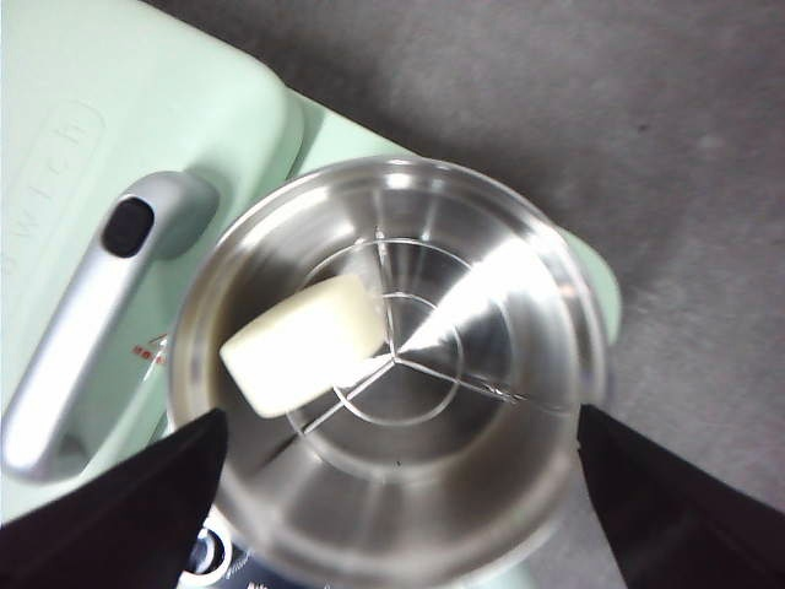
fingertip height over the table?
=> The tips are 0.210 m up.
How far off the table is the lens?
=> It's 0.333 m up.
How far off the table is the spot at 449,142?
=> It's 0.000 m up.
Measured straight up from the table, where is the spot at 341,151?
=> Its height is 0.057 m.
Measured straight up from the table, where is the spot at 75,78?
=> Its height is 0.093 m.
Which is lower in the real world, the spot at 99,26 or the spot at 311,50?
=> It's the spot at 311,50.
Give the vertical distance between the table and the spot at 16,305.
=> Its height is 0.093 m.
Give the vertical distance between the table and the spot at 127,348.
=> Its height is 0.095 m.
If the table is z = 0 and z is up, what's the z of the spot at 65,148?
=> Its height is 0.092 m.
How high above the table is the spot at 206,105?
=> It's 0.091 m up.
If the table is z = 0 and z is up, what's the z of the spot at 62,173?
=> Its height is 0.092 m.
